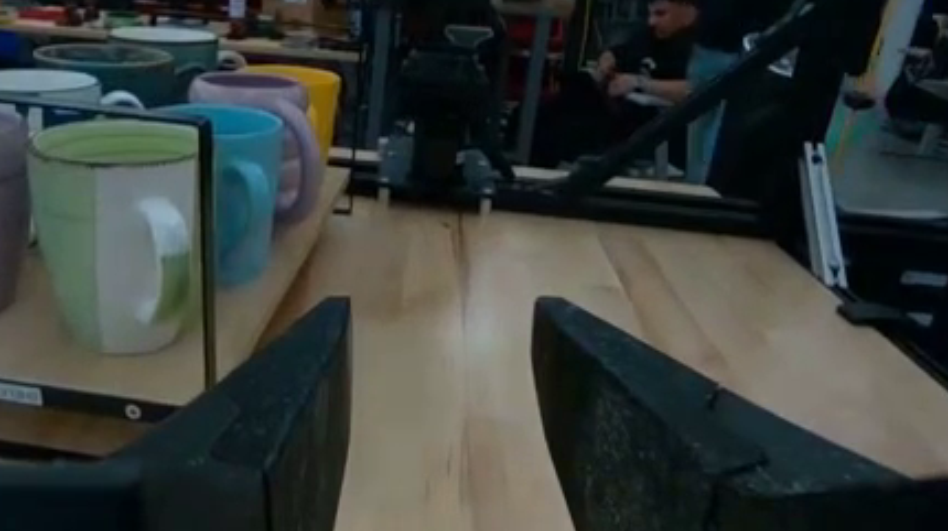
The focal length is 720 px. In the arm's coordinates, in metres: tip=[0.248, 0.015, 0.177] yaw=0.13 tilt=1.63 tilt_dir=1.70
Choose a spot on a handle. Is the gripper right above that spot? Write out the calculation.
Handle: at (162, 305)
Where the gripper would land: below the picture
Offset right in the picture ≈ -0.108 m
Offset up in the picture ≈ 0.208 m
Picture right, in the arm's axes = (cos(yaw), sin(yaw)) = (cos(0.13), sin(0.13)) = (0.992, 0.130)
Picture up, in the arm's axes = (-sin(yaw), cos(yaw)) = (-0.130, 0.992)
Move = offset right × picture right + offset up × picture up = -0.108 × (0.992, 0.130) + 0.208 × (-0.130, 0.992) = (-0.134, 0.192) m
Goal = tip + move = (0.248, 0.015) + (-0.134, 0.192) = (0.114, 0.207) m
Length of the move = √((-0.134)² + 0.192²) = 0.234 m
Lined up (within 0.02 m)? 0.234 ≥ 0.02, so no
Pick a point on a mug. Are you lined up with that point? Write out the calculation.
Mug: at (113, 172)
Where the gripper would land: below the picture
Offset right in the picture ≈ -0.127 m
Offset up in the picture ≈ 0.200 m
Picture right, in the arm's axes = (cos(yaw), sin(yaw)) = (cos(0.13), sin(0.13)) = (0.992, 0.130)
Picture up, in the arm's axes = (-sin(yaw), cos(yaw)) = (-0.130, 0.992)
Move = offset right × picture right + offset up × picture up = -0.127 × (0.992, 0.130) + 0.200 × (-0.130, 0.992) = (-0.152, 0.182) m
Goal = tip + move = (0.248, 0.015) + (-0.152, 0.182) = (0.096, 0.197) m
Length of the move = √((-0.152)² + 0.182²) = 0.237 m
Lined up (within 0.02 m)? 0.237 ≥ 0.02, so no
